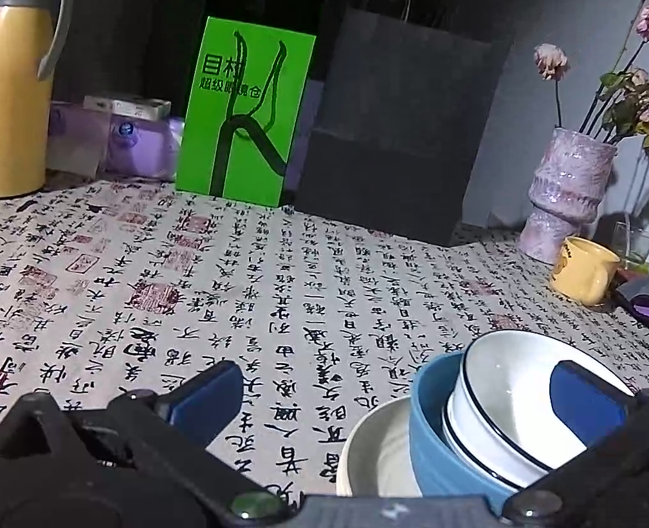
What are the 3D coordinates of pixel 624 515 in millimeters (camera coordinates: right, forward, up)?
(39, 49, -35)

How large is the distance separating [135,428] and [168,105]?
77.6 cm

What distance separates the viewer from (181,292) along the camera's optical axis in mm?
460

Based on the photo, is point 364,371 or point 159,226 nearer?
point 364,371

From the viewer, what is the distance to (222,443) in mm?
297

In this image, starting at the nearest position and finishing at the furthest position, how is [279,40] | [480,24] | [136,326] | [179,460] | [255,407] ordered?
[179,460] < [255,407] < [136,326] < [279,40] < [480,24]

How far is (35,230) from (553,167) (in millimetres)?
806

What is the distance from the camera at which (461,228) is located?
0.883 m

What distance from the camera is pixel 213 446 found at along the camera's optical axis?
11.48 inches

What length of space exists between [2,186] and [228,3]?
14.349 feet

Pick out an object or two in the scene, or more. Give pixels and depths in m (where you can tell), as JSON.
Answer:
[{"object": "pale plate", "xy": [374, 452], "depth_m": 0.287}, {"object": "nested bowls", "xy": [502, 417]}, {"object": "calligraphy-print tablecloth", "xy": [143, 282], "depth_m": 0.455}, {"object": "blue bowl", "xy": [431, 446], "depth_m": 0.195}]

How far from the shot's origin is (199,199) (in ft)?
2.367

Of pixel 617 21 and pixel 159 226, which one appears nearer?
pixel 159 226

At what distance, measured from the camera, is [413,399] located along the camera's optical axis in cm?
22.5

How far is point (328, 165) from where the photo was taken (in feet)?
2.438

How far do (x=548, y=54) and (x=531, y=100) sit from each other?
1.030m

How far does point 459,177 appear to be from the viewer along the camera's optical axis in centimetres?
72.4

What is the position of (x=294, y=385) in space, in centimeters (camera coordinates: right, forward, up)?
(-2.5, 37.0, -9.5)
